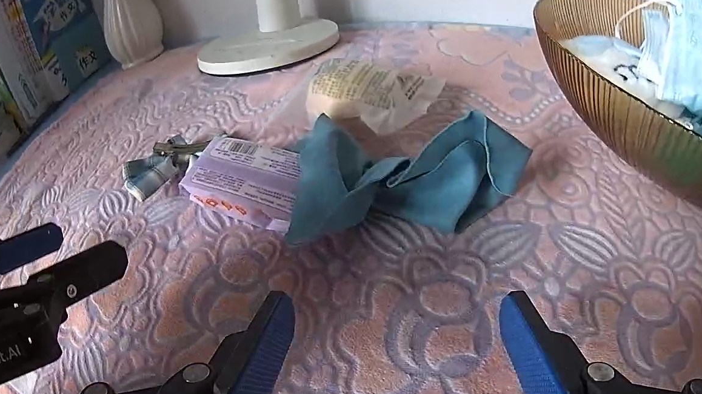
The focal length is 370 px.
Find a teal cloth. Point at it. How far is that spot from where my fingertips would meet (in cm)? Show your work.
Where the fingertips would meet: pixel (397, 303), depth ≈ 12.9 cm
Teal cloth: pixel (412, 180), depth ≈ 16.8 cm
Ahead = object depth − fingertip depth = 16.8 − 12.9 = 3.9 cm
Right of the fingertips ≈ 0.7 cm
Down from the fingertips ≈ -4.6 cm
Total distance = √(ahead² + right² + down²) = √(3.9² + 0.7² + (-4.6)²) = 6.1 cm
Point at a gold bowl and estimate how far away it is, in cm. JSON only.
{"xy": [655, 135], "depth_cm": 13.5}
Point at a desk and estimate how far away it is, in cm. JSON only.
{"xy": [602, 287], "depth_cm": 15.0}
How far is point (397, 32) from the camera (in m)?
0.375
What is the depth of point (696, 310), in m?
0.132
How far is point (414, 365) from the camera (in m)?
0.136
